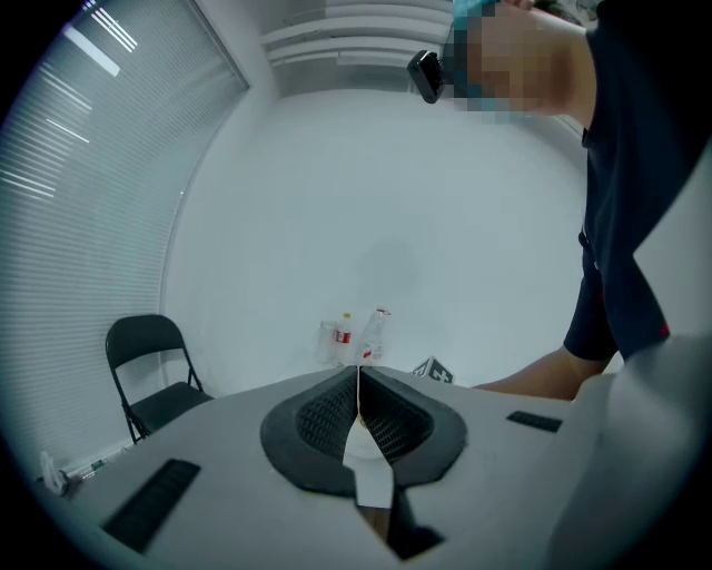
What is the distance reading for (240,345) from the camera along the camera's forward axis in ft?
2.726

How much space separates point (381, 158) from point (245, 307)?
1.152m

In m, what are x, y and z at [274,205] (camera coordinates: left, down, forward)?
(0.479, -0.464, 0.871)

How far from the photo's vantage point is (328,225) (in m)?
0.823

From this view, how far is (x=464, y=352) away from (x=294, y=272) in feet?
3.062

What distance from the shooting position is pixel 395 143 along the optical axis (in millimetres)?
833

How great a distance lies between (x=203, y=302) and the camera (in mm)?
887

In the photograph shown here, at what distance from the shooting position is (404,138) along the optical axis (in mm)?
831

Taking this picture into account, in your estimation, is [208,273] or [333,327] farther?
[208,273]

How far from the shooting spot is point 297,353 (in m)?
0.784

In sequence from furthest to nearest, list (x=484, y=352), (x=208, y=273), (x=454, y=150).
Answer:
1. (x=208, y=273)
2. (x=454, y=150)
3. (x=484, y=352)

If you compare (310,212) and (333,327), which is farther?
(310,212)

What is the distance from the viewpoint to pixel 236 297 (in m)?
0.853

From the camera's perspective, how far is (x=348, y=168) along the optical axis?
84.4 centimetres

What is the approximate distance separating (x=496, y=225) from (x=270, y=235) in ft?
4.104

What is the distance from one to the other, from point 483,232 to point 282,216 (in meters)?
1.096

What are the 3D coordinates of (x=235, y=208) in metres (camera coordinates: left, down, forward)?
(0.792, -0.498, 0.905)

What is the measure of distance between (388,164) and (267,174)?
766 mm

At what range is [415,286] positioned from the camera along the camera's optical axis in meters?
0.752

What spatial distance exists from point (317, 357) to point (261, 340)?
33.5cm

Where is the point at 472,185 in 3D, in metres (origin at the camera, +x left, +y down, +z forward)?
(-0.663, -0.569, 0.765)

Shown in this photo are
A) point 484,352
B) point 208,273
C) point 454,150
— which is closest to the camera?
point 484,352

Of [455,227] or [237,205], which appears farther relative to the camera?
[237,205]
